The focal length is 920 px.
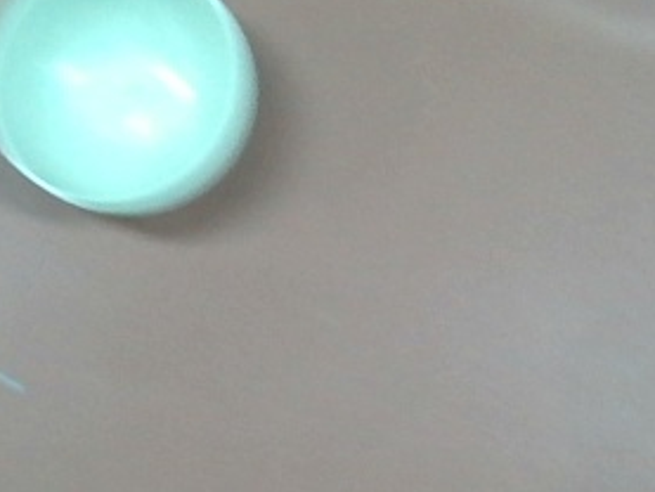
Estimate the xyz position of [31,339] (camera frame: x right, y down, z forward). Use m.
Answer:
(-0.165, 0.053, 0.504)

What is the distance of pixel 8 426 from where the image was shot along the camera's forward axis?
1.626ft

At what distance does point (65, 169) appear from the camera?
1.622 ft

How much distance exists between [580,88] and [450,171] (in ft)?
0.30

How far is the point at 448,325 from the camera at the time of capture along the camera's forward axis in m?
0.52

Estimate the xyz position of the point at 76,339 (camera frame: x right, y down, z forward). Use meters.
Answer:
(-0.140, 0.053, 0.506)

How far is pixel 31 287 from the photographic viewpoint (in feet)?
1.67

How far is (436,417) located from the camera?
0.52m

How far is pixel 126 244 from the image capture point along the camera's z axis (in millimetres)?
516

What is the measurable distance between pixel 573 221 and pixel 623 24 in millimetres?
121

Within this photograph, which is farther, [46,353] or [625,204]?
[625,204]

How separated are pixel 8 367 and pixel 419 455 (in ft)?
0.77

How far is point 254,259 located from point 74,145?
11.6 centimetres

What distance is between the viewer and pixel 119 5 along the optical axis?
0.51m

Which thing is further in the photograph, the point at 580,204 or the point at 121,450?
the point at 580,204

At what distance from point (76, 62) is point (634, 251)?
333 millimetres

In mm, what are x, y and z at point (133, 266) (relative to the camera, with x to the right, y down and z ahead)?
(-109, 12, 515)

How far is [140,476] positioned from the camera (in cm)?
49.7

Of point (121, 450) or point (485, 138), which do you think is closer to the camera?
point (121, 450)

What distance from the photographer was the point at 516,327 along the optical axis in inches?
20.74

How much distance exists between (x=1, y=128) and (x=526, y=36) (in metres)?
0.30
